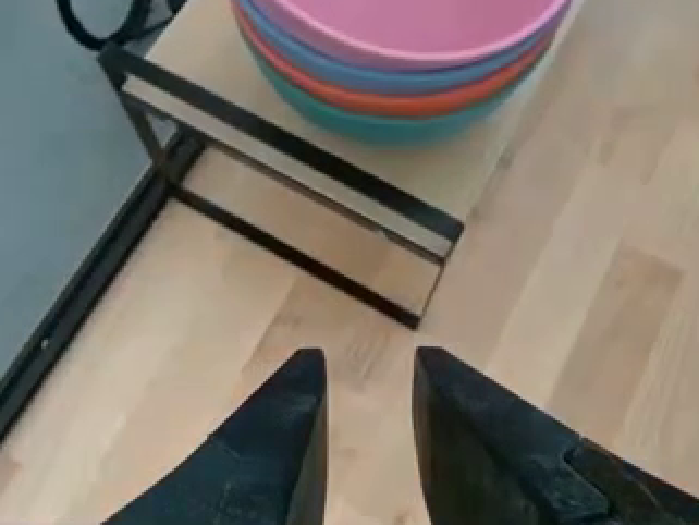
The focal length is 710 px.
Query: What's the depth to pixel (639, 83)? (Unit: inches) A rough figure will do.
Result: 22 inches.
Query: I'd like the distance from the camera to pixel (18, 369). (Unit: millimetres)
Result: 459 millimetres.
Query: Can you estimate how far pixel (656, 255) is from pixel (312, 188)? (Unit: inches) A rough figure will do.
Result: 11 inches.
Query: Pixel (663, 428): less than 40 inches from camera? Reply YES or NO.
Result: YES.
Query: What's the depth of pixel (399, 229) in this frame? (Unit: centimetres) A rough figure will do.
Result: 36 centimetres.
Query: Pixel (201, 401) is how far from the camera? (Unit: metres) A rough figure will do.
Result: 0.47 metres.
